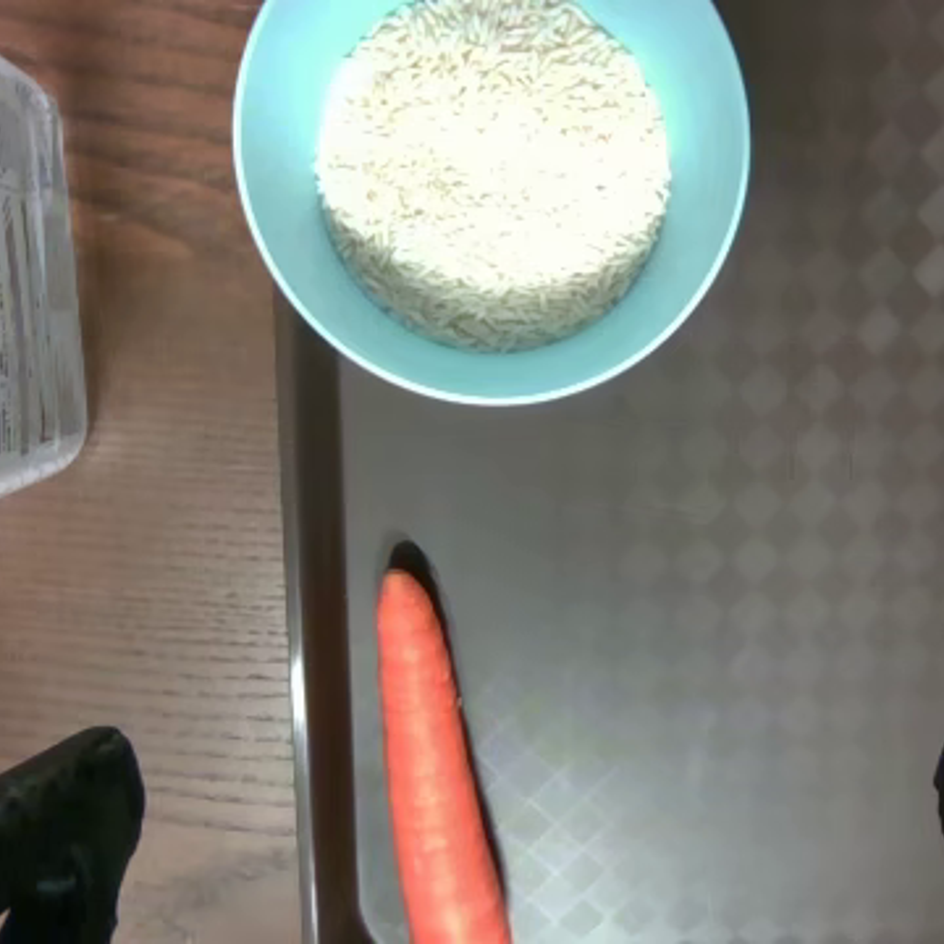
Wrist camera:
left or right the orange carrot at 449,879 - Left.
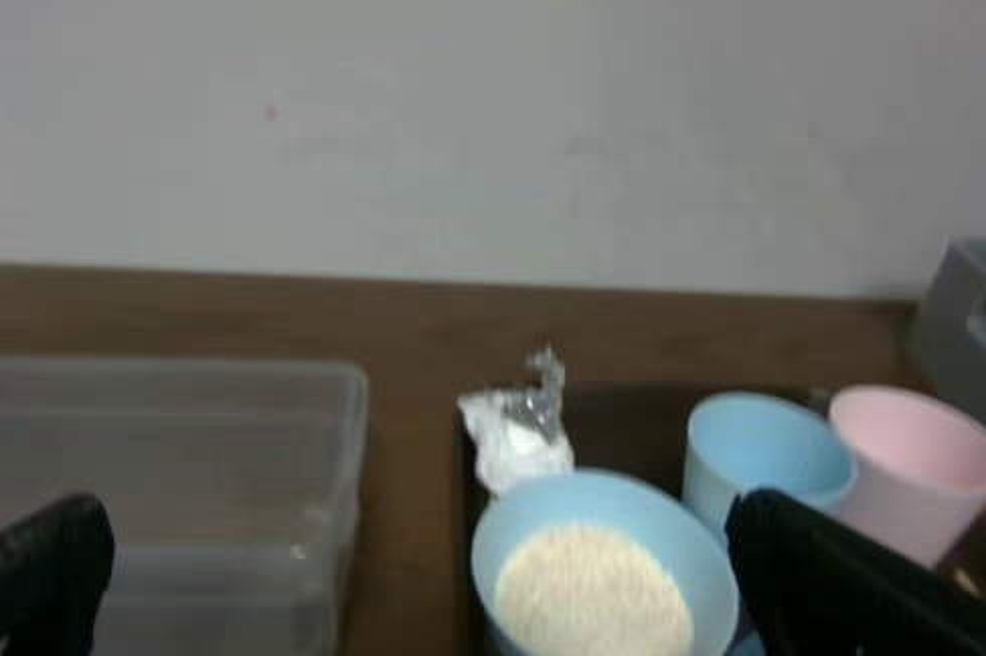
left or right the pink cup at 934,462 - Right.
